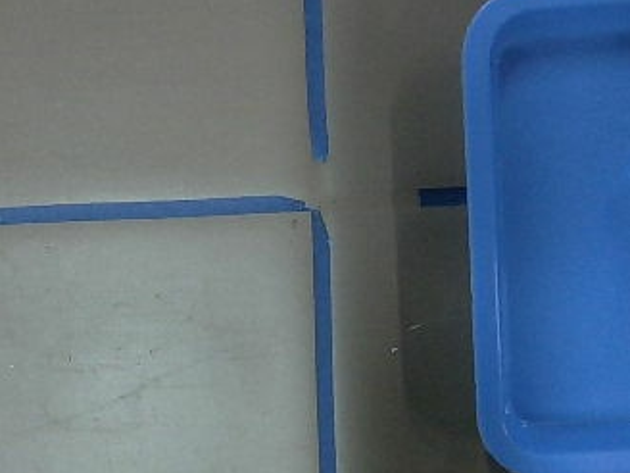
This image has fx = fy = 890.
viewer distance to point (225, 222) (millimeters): 513
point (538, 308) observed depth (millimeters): 519
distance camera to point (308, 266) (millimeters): 516
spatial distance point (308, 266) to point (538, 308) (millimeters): 134
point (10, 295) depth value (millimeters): 513
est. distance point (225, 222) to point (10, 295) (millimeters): 135
